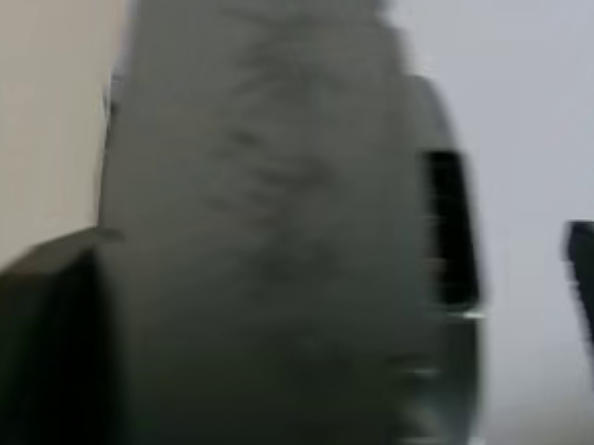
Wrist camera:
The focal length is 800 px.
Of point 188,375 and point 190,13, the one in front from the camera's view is point 188,375.
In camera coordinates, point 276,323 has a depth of 7.6 centimetres.
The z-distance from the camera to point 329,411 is 7.3 centimetres.
